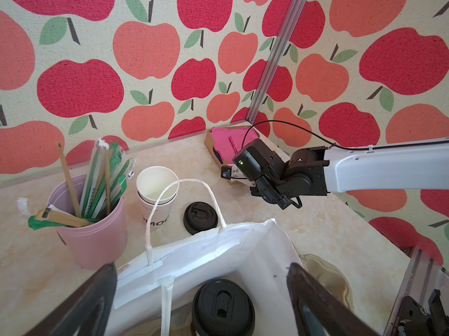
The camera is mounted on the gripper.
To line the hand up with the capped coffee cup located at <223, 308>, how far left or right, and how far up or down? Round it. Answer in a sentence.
To face the capped coffee cup located at <223, 308> head-on, the hand should translate 0.03 metres right and 0.20 metres down.
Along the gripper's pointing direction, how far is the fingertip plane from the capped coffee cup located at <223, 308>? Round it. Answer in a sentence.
Measured along the approach axis, the fingertips are short of the capped coffee cup located at <223, 308> by 0.09 metres.
